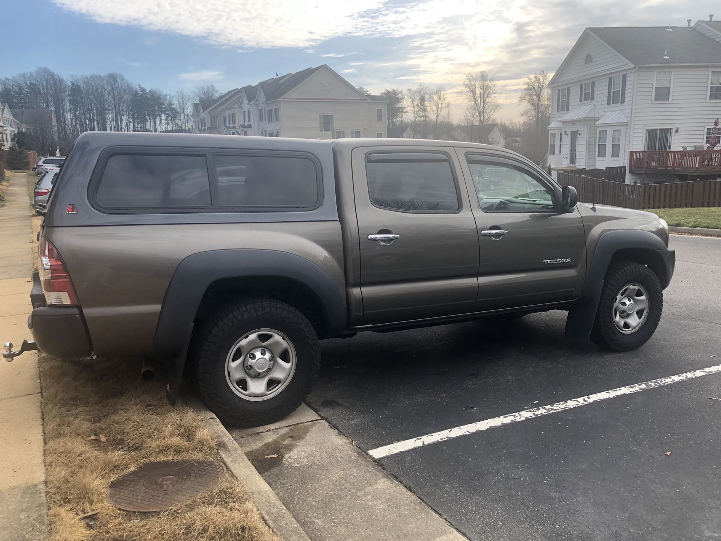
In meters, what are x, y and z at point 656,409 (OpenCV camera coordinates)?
(2.19, 1.03, 4.31)

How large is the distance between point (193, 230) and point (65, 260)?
76cm

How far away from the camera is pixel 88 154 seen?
362 cm

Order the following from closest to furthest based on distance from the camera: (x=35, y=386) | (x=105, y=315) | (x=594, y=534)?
(x=594, y=534) → (x=105, y=315) → (x=35, y=386)

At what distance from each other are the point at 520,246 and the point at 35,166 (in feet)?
154

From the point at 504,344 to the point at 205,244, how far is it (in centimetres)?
341

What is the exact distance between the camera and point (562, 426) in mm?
4074

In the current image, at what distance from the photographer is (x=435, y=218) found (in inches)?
178

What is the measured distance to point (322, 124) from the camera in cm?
5778

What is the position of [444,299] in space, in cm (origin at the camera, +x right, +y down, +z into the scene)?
(66, 23, 459)

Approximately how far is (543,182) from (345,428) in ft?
8.93

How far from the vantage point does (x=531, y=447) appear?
150 inches

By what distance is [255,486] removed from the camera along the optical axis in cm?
310

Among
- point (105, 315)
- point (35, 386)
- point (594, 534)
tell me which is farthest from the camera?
point (35, 386)

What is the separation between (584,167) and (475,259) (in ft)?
109

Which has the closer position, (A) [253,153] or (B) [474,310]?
(A) [253,153]

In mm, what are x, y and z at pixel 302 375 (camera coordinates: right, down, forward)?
(-412, 745, 4137)

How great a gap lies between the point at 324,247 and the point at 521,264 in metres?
1.78

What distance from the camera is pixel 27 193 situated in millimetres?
27406

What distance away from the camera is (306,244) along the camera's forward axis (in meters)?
4.04

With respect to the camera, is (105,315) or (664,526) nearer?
(664,526)

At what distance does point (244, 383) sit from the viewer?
403cm

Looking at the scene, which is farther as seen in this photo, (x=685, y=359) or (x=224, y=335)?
(x=685, y=359)
